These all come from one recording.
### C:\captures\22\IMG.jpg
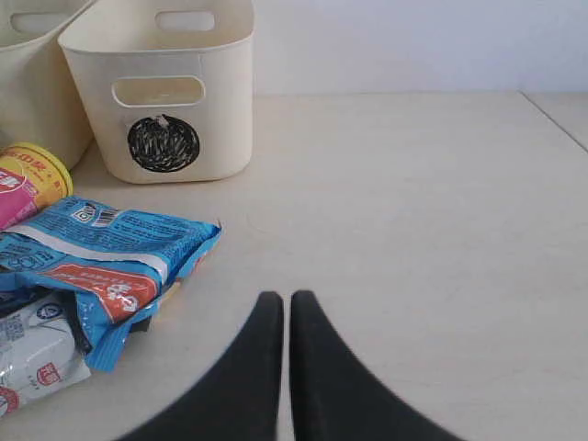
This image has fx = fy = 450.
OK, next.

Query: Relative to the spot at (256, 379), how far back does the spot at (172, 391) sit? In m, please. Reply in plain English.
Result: Close to 0.208 m.
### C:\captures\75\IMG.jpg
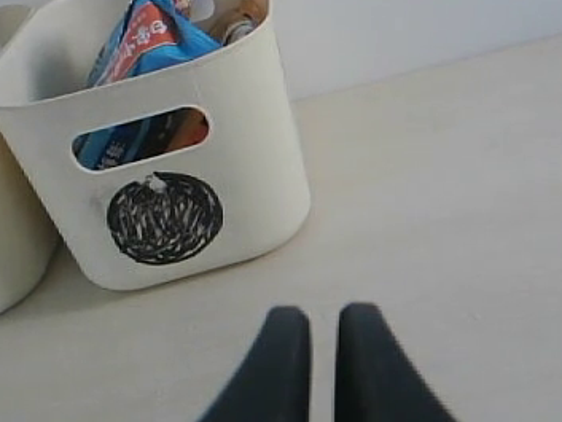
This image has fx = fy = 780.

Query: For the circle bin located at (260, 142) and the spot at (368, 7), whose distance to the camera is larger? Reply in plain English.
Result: The spot at (368, 7) is further.
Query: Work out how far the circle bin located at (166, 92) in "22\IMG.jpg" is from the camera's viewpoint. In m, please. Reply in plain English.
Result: The circle bin located at (166, 92) in "22\IMG.jpg" sits about 0.632 m away.
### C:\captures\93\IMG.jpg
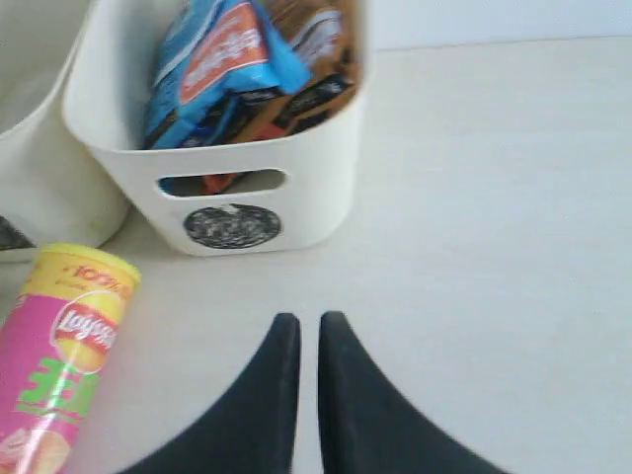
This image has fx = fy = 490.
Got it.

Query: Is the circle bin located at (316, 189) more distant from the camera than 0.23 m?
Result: yes
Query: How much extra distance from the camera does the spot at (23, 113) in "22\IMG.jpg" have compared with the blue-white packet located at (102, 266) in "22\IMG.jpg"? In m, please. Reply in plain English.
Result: About 0.115 m further away.
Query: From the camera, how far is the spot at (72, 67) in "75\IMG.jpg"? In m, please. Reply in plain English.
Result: Its depth is about 0.619 m.
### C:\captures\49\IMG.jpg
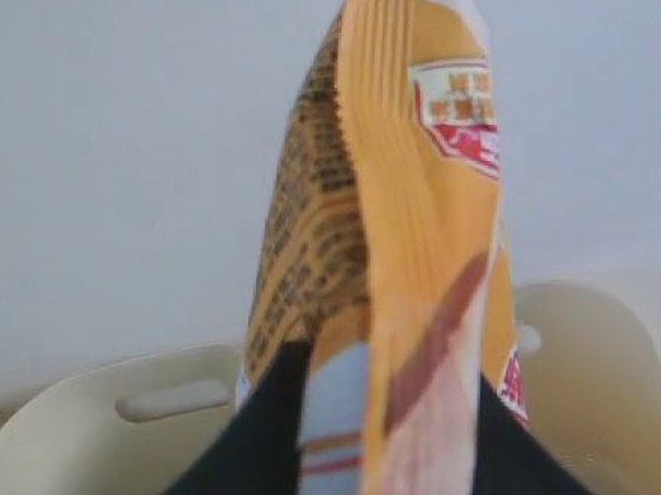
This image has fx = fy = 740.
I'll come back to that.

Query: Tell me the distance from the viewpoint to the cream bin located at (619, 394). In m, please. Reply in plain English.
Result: Roughly 0.372 m.
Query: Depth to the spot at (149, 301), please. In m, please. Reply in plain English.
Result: Close to 0.425 m.
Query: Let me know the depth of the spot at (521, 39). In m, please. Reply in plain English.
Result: It's 0.283 m away.
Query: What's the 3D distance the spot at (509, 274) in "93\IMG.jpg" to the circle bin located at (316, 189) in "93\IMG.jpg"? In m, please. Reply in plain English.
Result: It comes to 0.158 m.
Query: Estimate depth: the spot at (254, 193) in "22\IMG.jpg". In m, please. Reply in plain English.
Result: Roughly 0.461 m.
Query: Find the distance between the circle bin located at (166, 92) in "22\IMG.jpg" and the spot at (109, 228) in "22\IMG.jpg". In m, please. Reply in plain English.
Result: Approximately 0.334 m.
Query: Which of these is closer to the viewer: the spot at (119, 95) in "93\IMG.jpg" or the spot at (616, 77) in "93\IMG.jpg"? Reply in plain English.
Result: The spot at (119, 95) in "93\IMG.jpg" is in front.
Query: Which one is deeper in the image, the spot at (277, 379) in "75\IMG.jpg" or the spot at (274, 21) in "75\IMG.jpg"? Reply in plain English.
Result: The spot at (274, 21) in "75\IMG.jpg" is the more distant one.
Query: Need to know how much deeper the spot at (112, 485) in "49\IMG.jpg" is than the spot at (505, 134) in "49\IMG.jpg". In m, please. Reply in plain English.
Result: 0.175 m behind.
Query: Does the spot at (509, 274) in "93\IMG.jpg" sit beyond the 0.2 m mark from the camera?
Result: yes
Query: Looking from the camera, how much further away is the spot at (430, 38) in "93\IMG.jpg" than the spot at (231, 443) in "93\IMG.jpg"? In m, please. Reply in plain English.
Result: Depth difference is 0.423 m.
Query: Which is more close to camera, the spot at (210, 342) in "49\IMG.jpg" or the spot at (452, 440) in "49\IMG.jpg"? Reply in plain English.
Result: The spot at (452, 440) in "49\IMG.jpg", I think.
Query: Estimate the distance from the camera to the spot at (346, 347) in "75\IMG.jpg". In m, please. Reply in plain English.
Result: Around 0.104 m.
